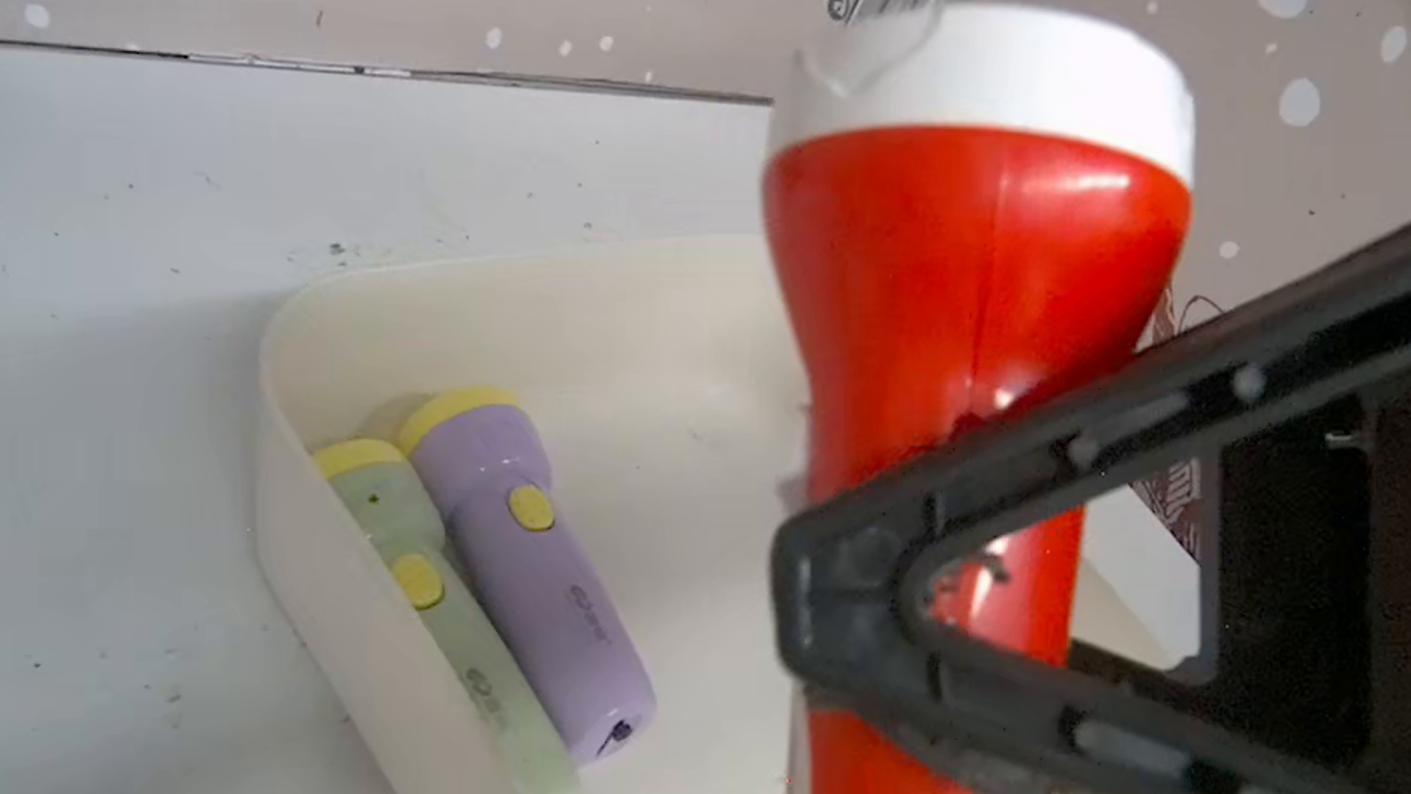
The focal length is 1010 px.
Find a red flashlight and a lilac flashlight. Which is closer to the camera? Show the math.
Red flashlight: pixel (978, 174), depth ~ 10.0 cm
Lilac flashlight: pixel (469, 442), depth ~ 32.7 cm
Compare the depths: 10.0 < 32.7
Answer: red flashlight
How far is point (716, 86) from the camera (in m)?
0.714
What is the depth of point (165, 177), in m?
0.398
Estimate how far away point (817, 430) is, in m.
0.114
